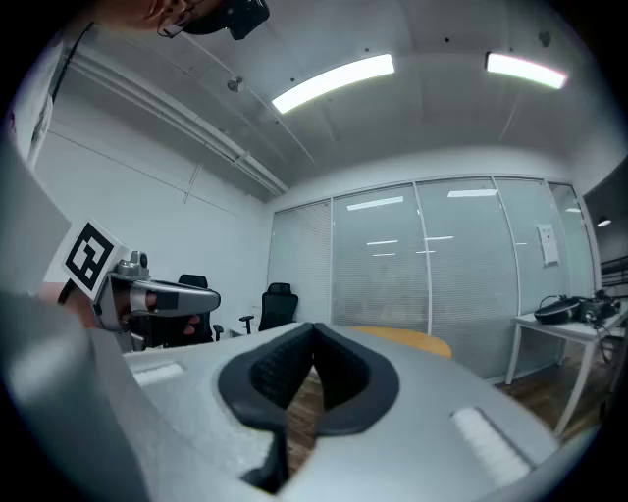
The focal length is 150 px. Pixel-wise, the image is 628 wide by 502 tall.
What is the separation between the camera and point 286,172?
8.589 ft

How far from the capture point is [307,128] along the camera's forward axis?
2.10 meters

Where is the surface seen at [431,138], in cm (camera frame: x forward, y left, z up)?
(148.9, -164.1, 157.0)

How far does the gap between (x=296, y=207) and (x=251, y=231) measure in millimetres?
860

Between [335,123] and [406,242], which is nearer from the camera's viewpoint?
[406,242]

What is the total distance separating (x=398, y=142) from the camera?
5.617 feet

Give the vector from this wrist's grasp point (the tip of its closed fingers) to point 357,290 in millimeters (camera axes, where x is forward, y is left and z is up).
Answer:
(1500, -481, -417)

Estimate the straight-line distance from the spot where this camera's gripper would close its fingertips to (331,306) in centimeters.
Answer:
171.8

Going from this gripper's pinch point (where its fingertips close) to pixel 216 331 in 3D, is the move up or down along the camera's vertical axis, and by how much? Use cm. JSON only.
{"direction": "down", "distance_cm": 75.5}

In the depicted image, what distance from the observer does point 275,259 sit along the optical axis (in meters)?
2.26

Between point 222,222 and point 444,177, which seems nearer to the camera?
point 444,177

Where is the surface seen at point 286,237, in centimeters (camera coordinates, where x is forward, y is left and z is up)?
(225.0, 45.6, 17.5)

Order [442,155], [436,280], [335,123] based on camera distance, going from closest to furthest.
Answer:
[436,280] < [442,155] < [335,123]

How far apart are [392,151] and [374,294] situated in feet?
6.38

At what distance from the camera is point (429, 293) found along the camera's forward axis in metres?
1.24

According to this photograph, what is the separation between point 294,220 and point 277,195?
719mm

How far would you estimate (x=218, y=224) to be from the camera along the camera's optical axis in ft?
6.16

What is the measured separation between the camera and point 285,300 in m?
1.87

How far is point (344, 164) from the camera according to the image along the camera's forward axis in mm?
2049

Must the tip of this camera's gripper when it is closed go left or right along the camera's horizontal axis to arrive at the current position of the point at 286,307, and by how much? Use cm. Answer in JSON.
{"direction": "left", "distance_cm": 37.6}

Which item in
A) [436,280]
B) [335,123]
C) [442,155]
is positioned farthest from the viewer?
[335,123]

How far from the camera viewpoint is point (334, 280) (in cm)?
176.3

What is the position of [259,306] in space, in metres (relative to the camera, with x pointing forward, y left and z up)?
(2.174, 0.885, -0.906)

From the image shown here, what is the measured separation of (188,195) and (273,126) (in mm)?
1738

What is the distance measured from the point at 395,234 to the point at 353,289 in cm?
78.2

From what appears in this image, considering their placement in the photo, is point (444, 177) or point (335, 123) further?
point (335, 123)

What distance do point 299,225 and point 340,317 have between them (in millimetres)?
1381
